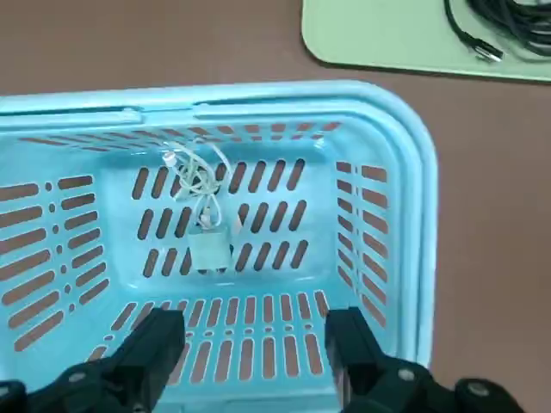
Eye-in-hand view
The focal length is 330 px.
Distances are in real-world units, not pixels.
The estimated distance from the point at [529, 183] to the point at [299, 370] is 34.4 cm.
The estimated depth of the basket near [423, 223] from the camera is 20.8 cm.
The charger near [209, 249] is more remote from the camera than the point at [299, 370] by 9.5 cm.
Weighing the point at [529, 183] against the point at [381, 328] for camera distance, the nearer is the point at [381, 328].
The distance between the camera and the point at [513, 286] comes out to 41.4 cm.
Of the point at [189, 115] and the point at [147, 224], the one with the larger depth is the point at [147, 224].
